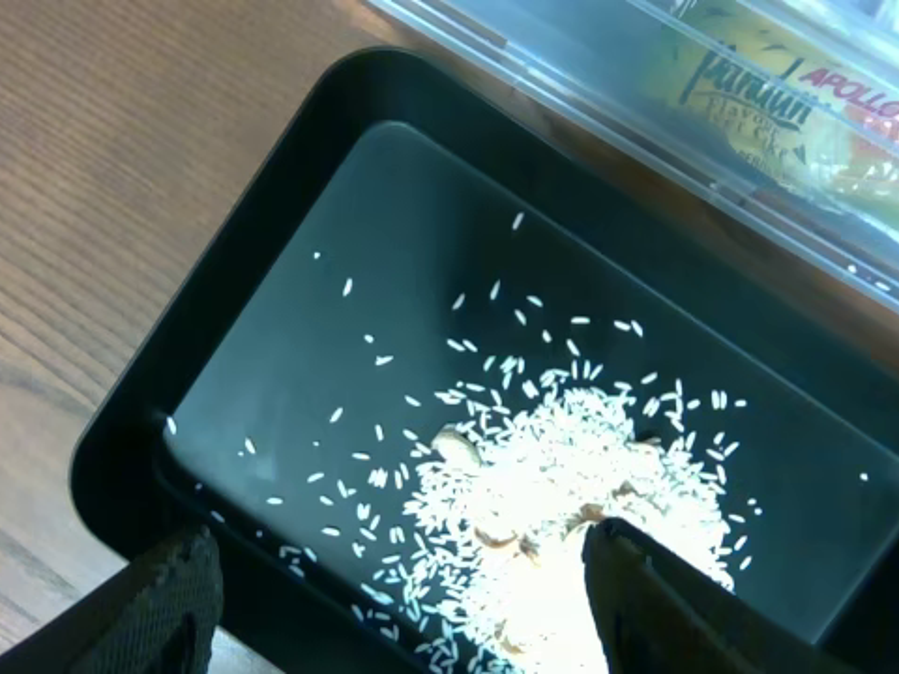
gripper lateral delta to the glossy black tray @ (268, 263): Left: 1.9 in.
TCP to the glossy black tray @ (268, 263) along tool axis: 5.8 in.
